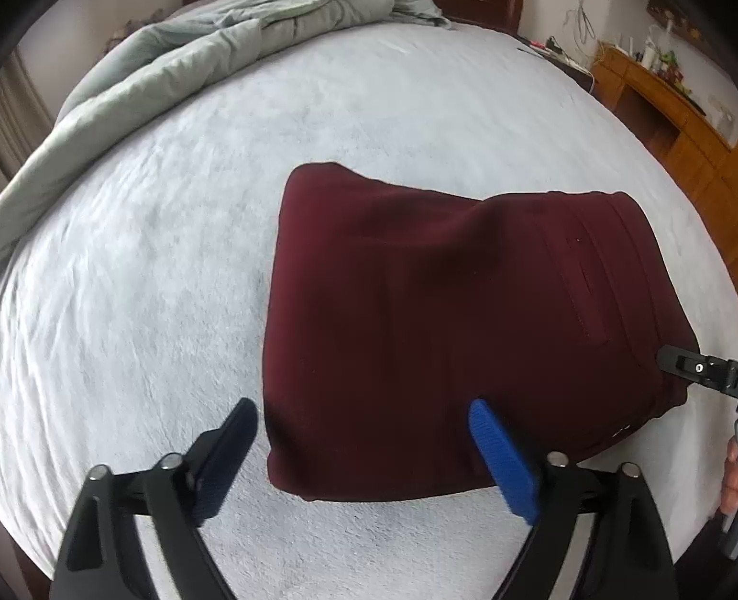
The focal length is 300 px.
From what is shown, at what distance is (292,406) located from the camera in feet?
0.362

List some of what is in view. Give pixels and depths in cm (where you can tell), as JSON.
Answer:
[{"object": "folded maroon pants", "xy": [459, 318], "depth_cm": 12.9}, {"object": "grey quilt", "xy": [182, 54]}]

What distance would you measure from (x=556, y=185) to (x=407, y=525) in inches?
12.85

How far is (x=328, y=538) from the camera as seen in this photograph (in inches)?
4.65

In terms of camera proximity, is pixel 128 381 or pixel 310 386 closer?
pixel 310 386

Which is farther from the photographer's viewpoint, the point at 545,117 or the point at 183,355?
the point at 545,117

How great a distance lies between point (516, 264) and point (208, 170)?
0.311 m

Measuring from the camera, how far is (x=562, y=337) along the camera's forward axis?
4.83 inches

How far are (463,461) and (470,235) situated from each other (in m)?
0.109

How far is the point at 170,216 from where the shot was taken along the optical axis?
24.0 centimetres

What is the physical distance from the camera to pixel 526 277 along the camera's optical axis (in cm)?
13.9

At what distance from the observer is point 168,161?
0.290m

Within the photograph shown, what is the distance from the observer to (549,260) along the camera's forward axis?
144 millimetres

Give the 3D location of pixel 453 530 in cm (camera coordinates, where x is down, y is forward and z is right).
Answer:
(12.3, 11.9, 4.7)

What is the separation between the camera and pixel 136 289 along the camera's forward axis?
0.206 meters

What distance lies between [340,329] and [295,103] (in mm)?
396

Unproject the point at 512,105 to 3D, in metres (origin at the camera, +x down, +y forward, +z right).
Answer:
(-0.310, 0.352, 0.226)

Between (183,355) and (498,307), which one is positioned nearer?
(498,307)
